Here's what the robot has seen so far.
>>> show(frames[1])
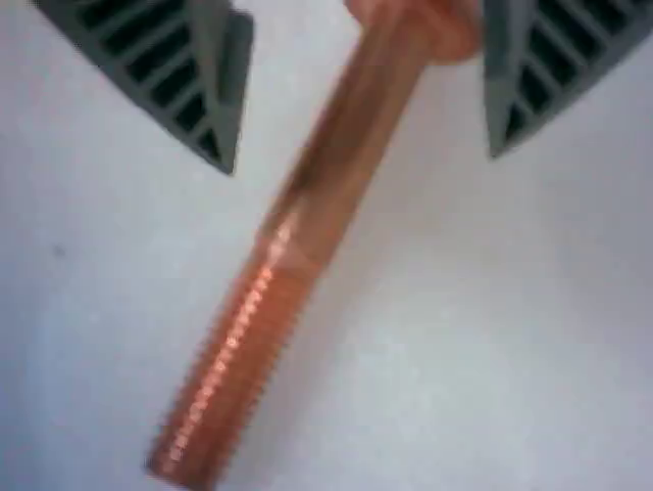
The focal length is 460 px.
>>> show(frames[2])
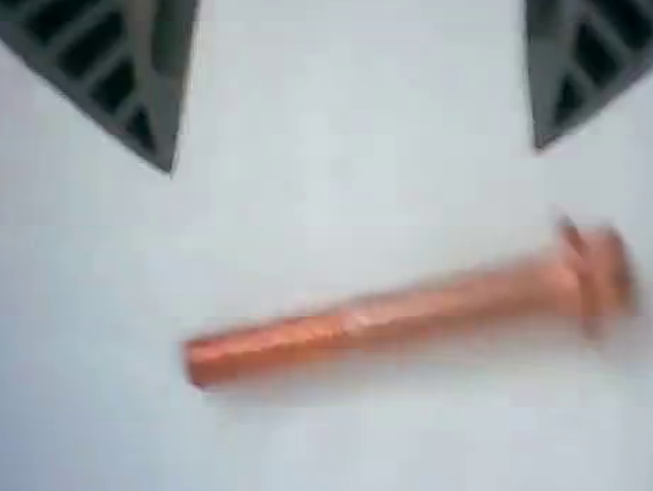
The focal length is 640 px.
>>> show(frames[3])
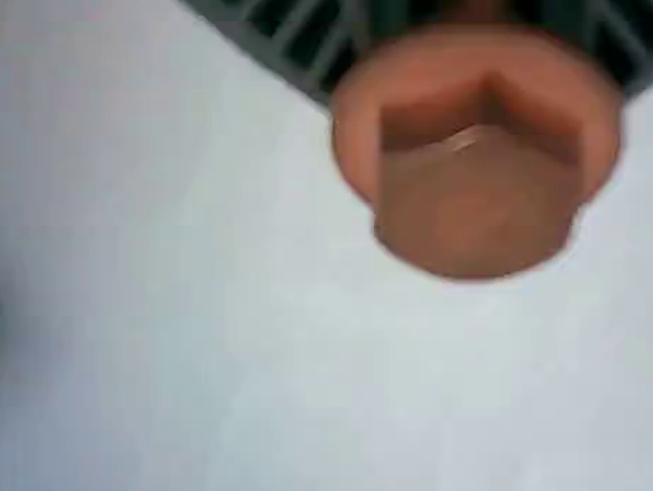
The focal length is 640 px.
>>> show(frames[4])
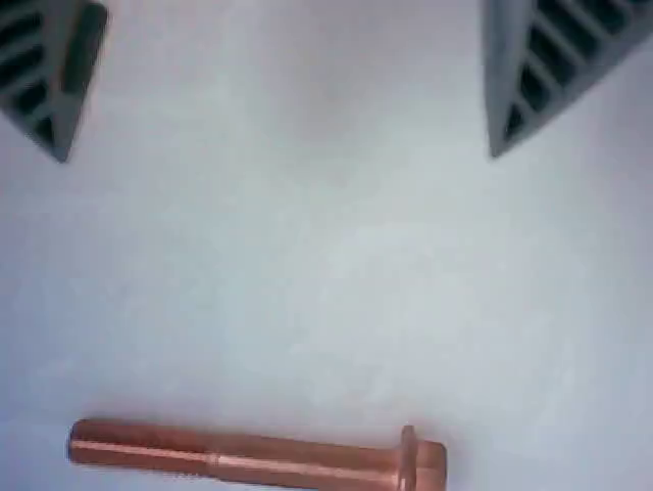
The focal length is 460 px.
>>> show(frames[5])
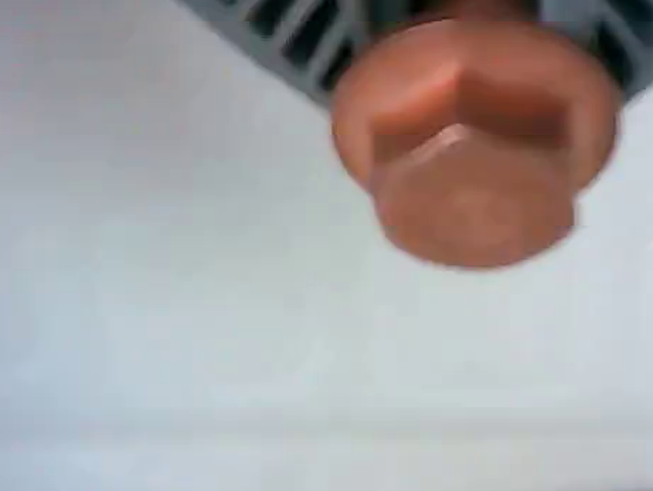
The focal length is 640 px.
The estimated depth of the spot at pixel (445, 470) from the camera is 30.1 centimeters.
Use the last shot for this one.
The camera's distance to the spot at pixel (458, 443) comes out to 30.7 centimeters.
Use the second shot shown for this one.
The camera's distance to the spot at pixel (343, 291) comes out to 24.5 centimeters.
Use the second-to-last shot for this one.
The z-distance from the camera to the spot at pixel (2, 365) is 16.9 centimeters.
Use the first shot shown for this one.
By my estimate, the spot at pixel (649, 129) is 13.9 centimeters from the camera.
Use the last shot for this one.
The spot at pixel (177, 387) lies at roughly 30.9 centimeters from the camera.
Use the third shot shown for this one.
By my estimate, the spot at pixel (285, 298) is 30.7 centimeters from the camera.
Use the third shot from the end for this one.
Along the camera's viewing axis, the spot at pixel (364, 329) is 30.8 centimeters out.
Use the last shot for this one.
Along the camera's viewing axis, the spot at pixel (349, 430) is 30.6 centimeters out.
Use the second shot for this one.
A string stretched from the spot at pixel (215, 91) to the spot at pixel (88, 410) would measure 13.2 centimeters.
